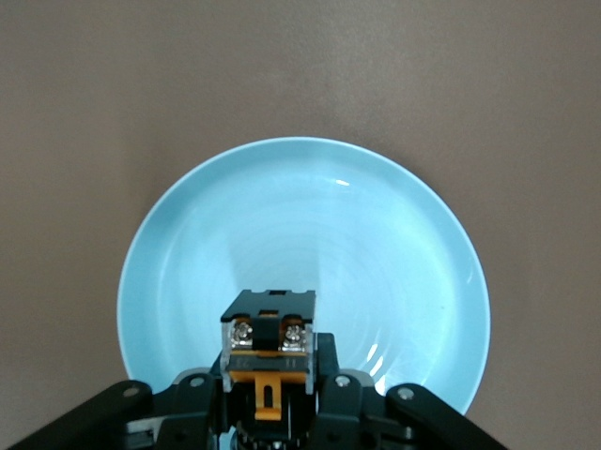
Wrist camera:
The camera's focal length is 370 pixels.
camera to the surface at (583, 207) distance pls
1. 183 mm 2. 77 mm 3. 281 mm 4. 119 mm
1
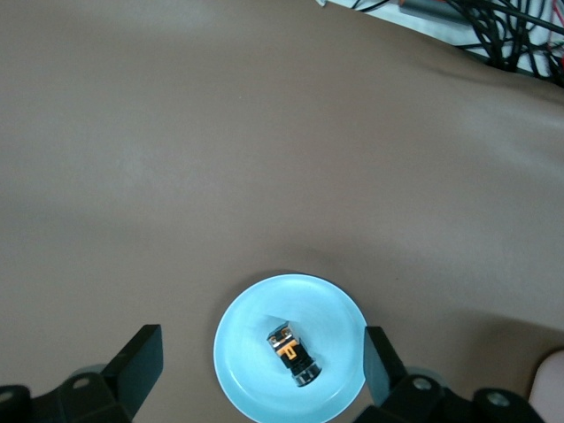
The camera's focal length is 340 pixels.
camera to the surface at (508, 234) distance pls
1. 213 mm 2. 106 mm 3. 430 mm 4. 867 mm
3
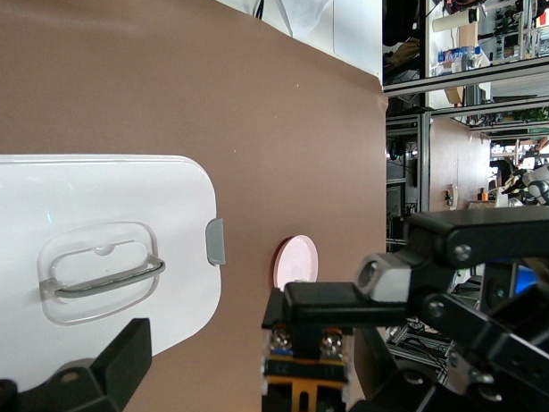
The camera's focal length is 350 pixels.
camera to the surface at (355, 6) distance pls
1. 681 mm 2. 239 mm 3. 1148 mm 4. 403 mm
3
